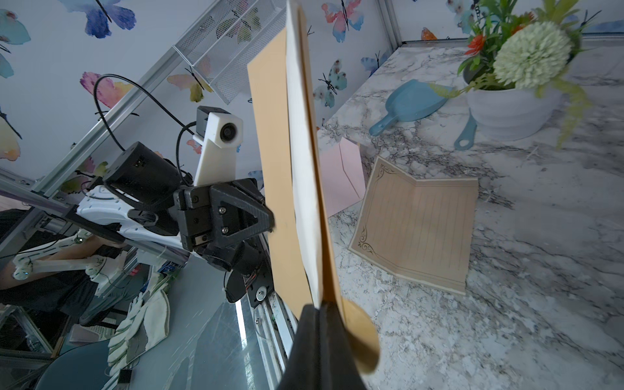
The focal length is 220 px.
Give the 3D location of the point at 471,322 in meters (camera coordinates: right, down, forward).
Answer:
(0.204, 0.155, 0.281)

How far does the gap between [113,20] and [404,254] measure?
77.0 centimetres

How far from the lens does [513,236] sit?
0.996 ft

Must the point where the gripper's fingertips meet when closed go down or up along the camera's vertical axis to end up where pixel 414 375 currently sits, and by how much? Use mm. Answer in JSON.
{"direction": "down", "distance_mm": 170}

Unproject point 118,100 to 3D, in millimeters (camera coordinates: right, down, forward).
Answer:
(-489, -217, 545)

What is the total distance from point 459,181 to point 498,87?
5.57 inches

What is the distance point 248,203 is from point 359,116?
530mm

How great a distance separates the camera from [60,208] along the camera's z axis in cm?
39.6

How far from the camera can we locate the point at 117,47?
1.672 feet

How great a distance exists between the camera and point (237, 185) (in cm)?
24.3

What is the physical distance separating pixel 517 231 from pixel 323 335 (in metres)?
0.367

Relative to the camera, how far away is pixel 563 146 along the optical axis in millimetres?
327

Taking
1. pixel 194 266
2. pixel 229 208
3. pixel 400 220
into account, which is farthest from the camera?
pixel 194 266

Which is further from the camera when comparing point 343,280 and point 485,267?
point 343,280

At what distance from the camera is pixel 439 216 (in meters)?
0.374

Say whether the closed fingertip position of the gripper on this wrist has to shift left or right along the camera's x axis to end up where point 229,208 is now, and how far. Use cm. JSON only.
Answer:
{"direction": "left", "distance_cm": 8.8}

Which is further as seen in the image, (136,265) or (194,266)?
(136,265)

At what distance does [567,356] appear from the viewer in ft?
0.745

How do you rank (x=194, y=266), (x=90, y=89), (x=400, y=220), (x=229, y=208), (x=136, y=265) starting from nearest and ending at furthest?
(x=229, y=208), (x=400, y=220), (x=90, y=89), (x=194, y=266), (x=136, y=265)

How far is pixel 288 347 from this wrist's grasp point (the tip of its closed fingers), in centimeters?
36.9

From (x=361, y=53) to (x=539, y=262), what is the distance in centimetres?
72.9

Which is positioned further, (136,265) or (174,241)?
(136,265)

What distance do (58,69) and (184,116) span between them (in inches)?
9.68

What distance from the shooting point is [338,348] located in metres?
0.062

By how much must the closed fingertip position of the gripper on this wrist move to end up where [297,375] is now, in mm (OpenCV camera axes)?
(-5, -7, -39)

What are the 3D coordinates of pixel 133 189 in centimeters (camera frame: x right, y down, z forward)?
(-20.1, -0.5, 24.2)

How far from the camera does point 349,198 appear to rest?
0.506m
